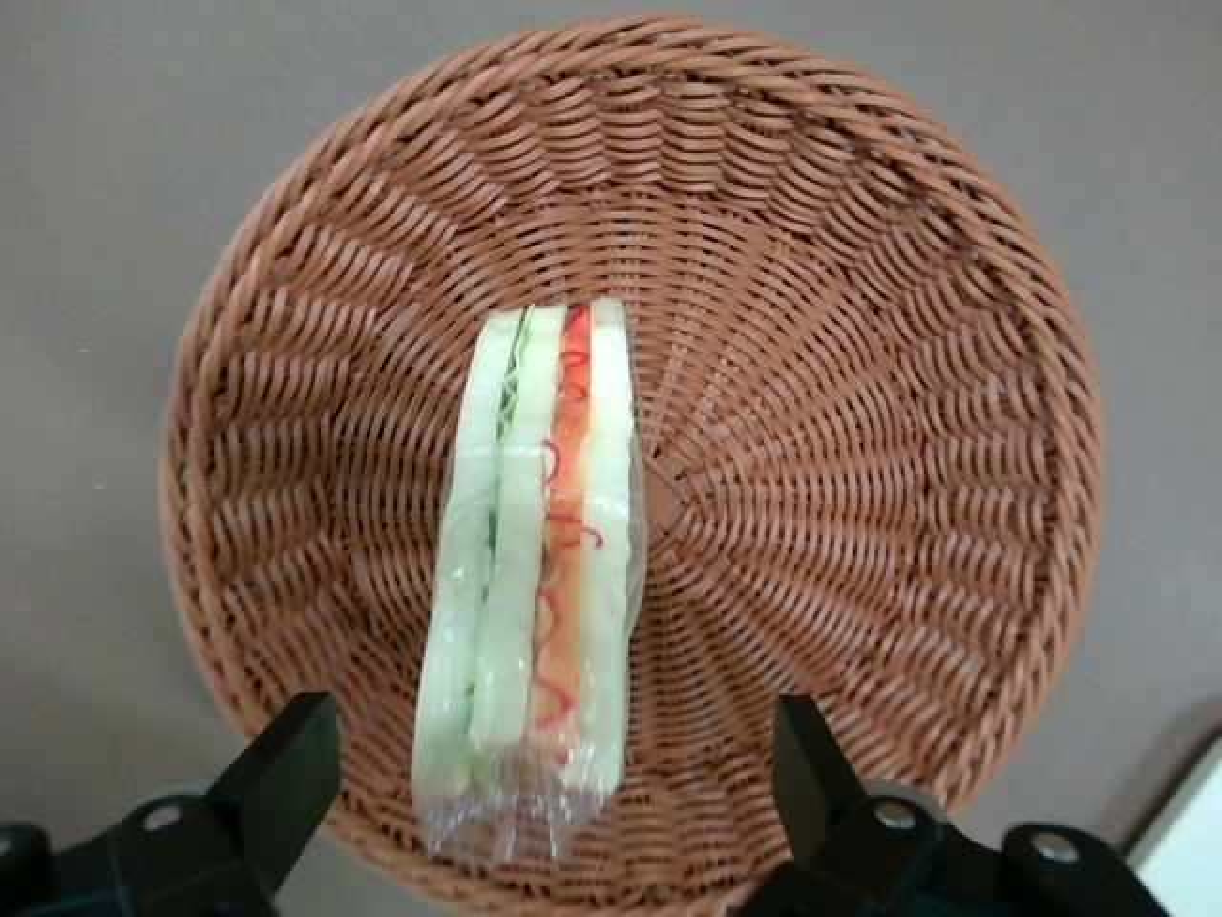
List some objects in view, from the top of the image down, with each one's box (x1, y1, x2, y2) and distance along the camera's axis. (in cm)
1. brown wicker basket: [162, 17, 1102, 915], 26.8 cm
2. wrapped sandwich: [412, 298, 645, 864], 16.8 cm

